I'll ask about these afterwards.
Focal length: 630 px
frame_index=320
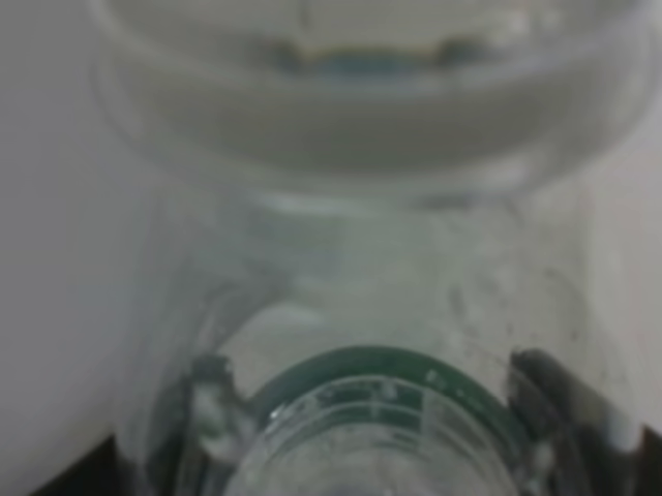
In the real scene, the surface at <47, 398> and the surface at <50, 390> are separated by 0.2 inches, point to point.
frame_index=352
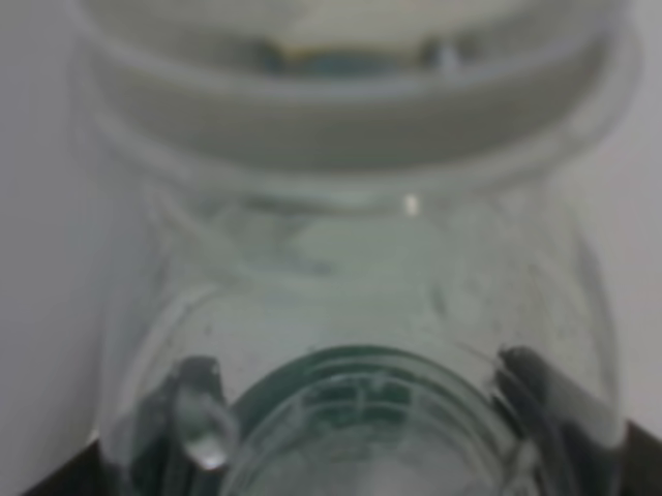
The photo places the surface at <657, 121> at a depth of 10.0 inches.
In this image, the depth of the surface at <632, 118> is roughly 10.2 inches.
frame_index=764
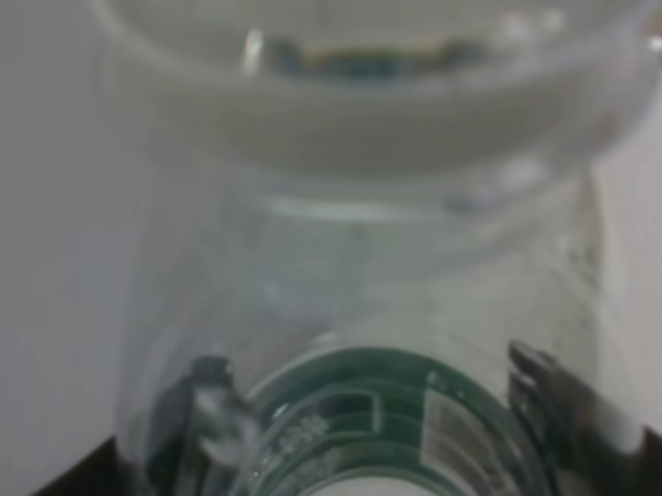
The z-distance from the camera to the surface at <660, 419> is 14.9 inches.
